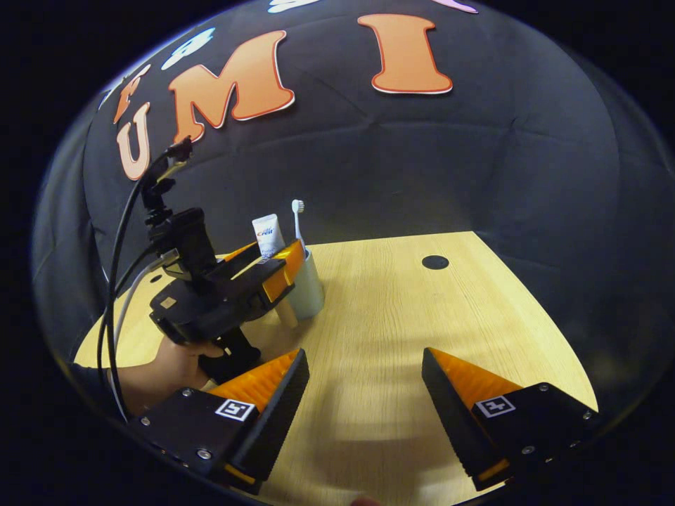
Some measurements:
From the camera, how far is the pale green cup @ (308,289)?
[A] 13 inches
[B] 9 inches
[A]
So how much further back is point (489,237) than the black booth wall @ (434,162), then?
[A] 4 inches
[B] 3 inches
[B]
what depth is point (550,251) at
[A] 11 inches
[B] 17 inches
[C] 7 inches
[B]
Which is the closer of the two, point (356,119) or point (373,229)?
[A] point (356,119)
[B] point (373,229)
[A]
